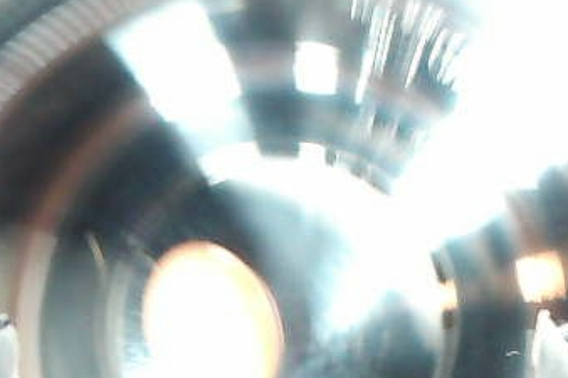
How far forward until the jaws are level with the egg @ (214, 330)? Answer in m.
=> Around 0.145 m.
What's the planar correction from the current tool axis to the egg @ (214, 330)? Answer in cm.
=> 3.1 cm left; 8.7 cm down.
